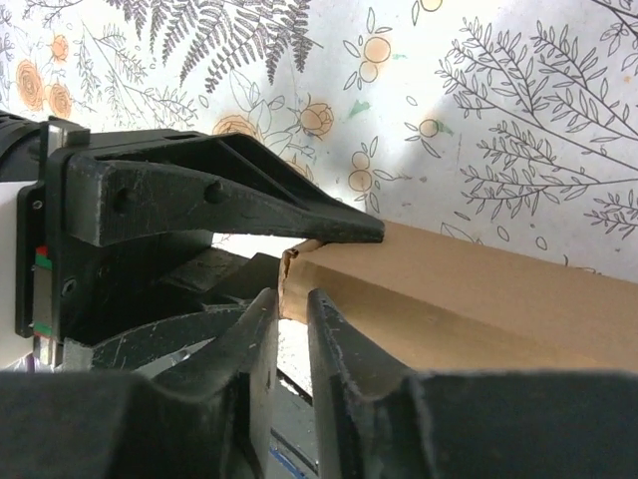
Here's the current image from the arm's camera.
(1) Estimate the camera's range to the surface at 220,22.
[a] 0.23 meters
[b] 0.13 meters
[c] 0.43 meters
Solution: a
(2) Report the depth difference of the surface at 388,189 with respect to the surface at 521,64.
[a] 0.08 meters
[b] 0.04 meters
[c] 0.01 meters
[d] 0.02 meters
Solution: b
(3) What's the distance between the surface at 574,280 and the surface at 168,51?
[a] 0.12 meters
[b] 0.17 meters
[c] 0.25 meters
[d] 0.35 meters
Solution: c
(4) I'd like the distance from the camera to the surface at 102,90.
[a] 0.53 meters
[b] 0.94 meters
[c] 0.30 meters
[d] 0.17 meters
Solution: c
